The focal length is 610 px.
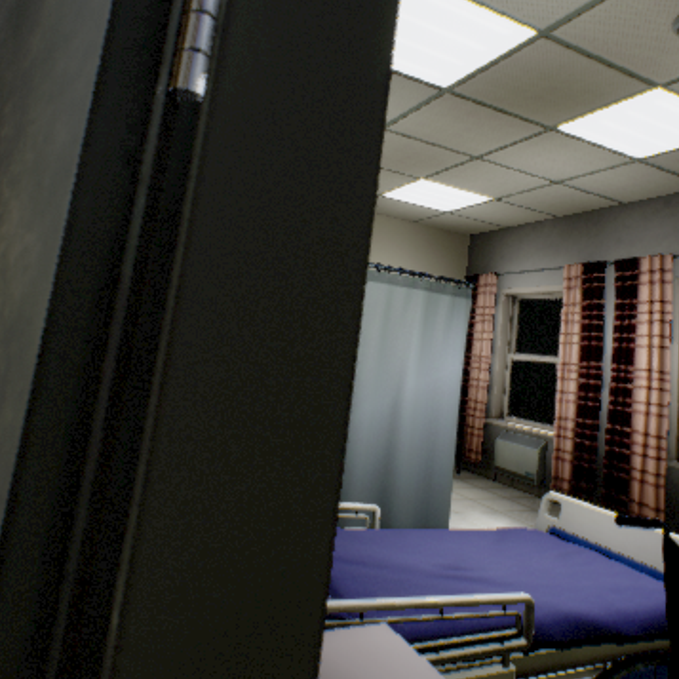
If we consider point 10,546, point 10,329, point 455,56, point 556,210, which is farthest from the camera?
point 556,210

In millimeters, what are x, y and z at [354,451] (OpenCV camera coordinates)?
(102, 590, 3472)

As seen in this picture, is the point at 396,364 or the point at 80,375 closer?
the point at 80,375

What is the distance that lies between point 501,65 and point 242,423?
3646 millimetres

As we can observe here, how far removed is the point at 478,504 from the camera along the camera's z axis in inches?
253

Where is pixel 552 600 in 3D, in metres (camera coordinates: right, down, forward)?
(0.74, 0.88, 2.18)

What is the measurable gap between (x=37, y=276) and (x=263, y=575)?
39 centimetres

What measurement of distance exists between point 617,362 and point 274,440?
603 centimetres

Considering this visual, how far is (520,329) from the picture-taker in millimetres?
7873

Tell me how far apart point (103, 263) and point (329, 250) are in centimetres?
23

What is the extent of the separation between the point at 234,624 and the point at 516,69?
3781 mm

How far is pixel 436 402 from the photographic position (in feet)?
12.1

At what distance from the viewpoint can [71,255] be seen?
636 mm

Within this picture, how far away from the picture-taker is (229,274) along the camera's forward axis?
24.7 inches

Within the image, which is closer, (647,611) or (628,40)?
(647,611)

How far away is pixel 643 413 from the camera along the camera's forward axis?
559 centimetres

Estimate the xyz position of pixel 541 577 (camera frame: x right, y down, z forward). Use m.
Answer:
(0.78, 0.89, 2.41)

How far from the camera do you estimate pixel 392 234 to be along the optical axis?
27.3 feet

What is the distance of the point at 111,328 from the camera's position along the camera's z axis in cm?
67

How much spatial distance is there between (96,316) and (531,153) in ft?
16.6

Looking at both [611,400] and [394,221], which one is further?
[394,221]

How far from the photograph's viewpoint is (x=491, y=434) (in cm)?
797

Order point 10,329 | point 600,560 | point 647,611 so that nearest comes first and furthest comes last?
1. point 10,329
2. point 647,611
3. point 600,560
